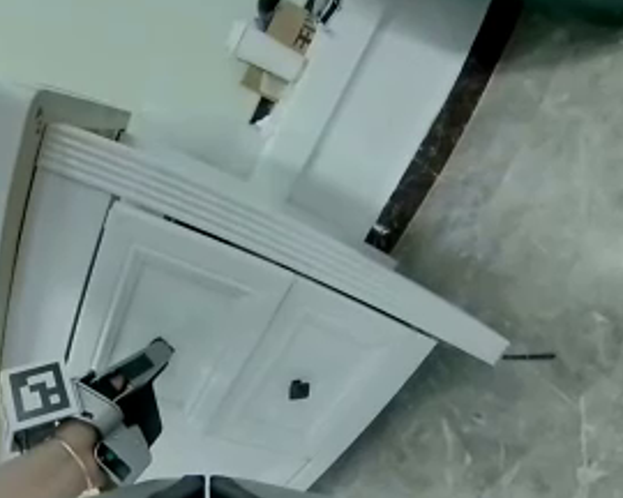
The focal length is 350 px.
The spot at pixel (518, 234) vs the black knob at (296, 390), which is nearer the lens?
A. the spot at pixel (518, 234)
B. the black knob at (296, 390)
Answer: B
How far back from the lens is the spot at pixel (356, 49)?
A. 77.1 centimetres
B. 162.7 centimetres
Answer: A
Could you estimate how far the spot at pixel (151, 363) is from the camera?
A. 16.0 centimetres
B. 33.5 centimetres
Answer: B
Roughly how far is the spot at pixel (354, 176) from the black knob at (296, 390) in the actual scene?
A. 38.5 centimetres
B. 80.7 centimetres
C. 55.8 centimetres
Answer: C
